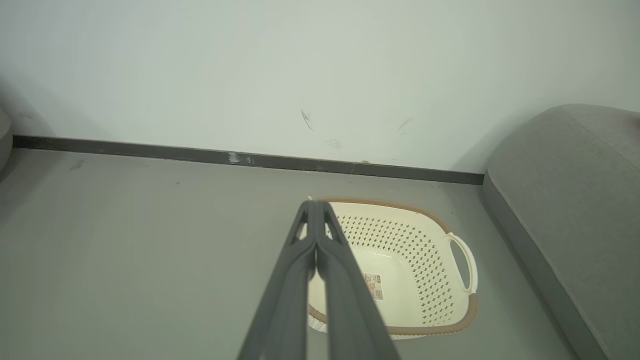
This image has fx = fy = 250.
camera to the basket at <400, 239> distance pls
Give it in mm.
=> 551
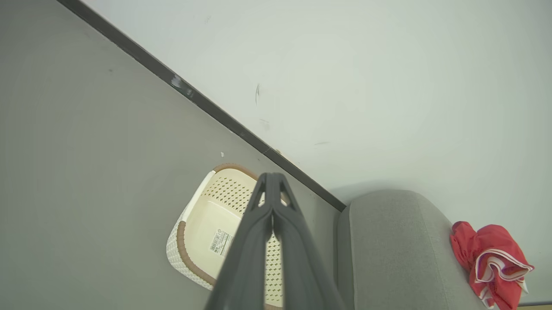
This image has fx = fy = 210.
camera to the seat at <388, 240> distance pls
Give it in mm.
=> 602
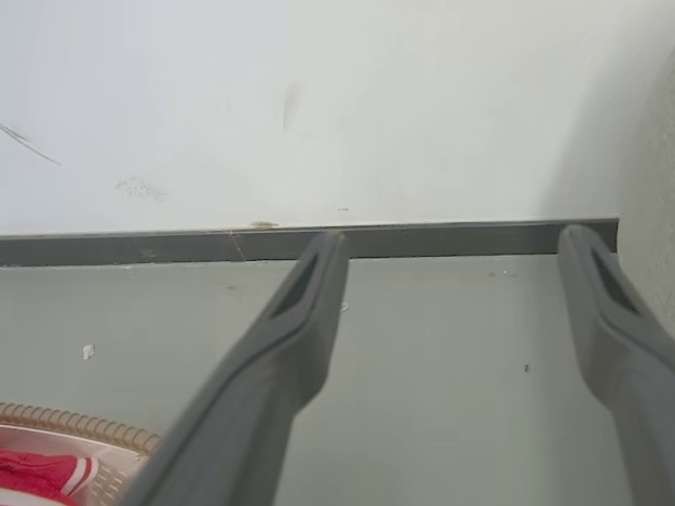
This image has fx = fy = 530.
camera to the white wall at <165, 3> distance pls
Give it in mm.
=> 392
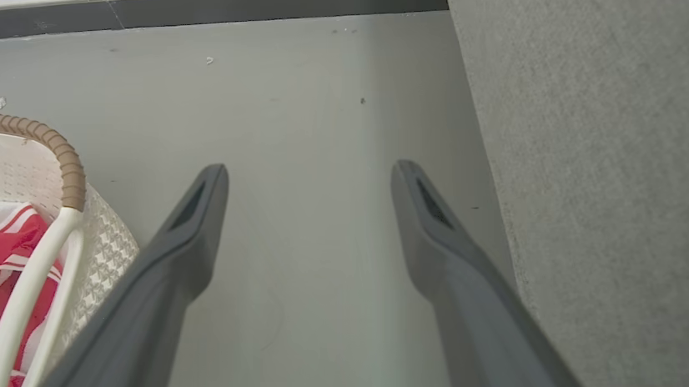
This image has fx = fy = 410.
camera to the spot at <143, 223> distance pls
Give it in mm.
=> 376
